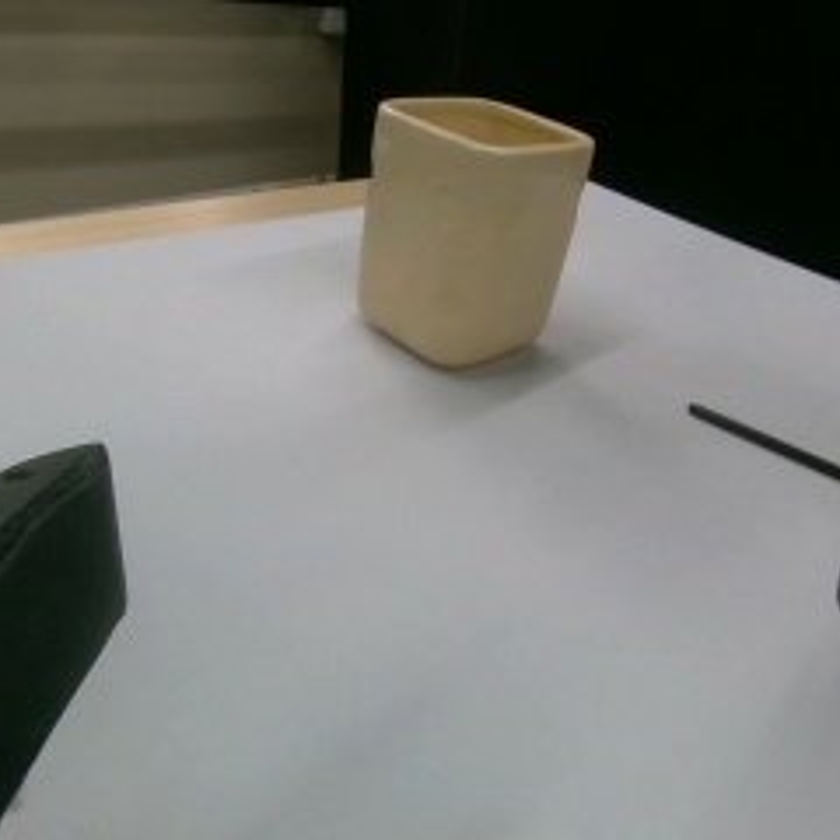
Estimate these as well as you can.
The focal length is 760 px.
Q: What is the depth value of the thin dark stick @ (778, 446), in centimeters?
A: 36.0 cm
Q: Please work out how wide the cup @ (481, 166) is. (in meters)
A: 0.100 m
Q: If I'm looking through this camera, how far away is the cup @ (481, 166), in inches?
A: 12.4 in
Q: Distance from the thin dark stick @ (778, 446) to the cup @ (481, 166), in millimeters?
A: 193 mm
